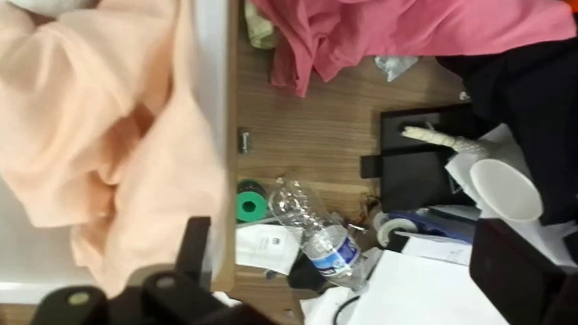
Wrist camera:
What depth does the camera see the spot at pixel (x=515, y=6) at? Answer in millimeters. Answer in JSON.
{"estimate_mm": 521}
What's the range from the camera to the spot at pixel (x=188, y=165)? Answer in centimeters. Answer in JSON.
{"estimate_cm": 21.7}
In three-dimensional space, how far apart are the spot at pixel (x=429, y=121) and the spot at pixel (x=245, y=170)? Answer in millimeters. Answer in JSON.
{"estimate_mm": 248}
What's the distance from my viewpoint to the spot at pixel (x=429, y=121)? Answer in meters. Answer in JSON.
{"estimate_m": 0.645}
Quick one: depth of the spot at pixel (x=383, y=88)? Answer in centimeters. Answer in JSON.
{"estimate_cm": 62.7}
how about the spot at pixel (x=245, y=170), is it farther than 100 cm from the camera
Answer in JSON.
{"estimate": false}
